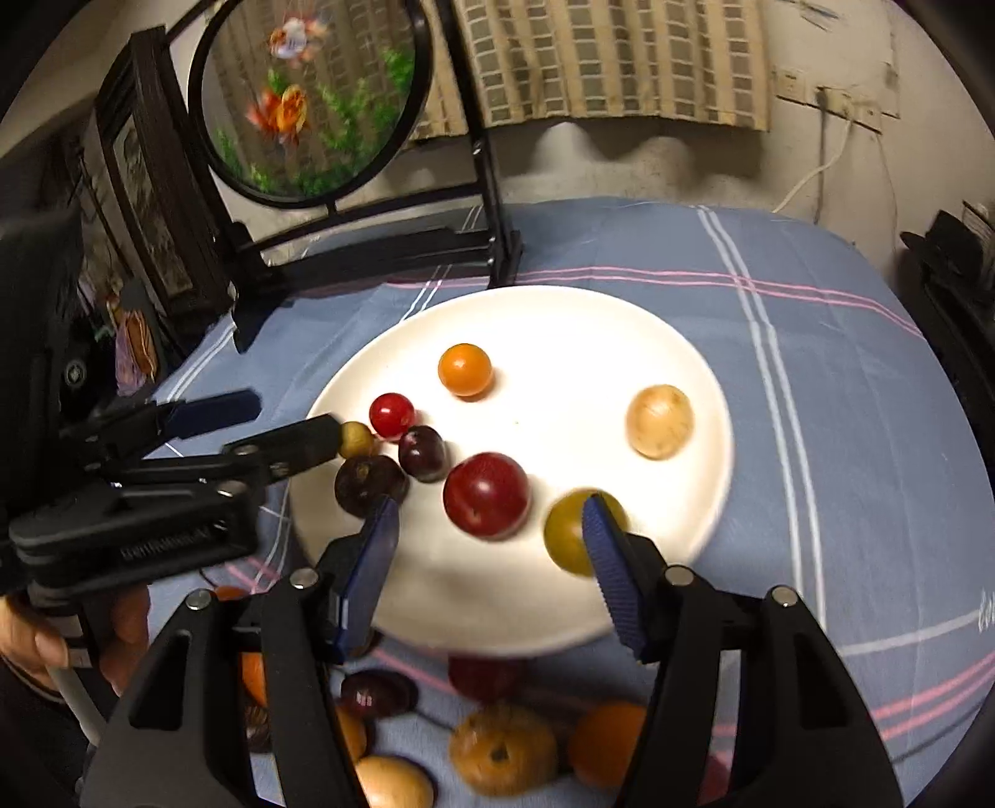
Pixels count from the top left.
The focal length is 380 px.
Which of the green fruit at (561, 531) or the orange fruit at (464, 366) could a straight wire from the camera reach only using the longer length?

The orange fruit.

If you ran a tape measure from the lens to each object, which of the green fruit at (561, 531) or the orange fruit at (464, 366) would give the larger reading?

The orange fruit.

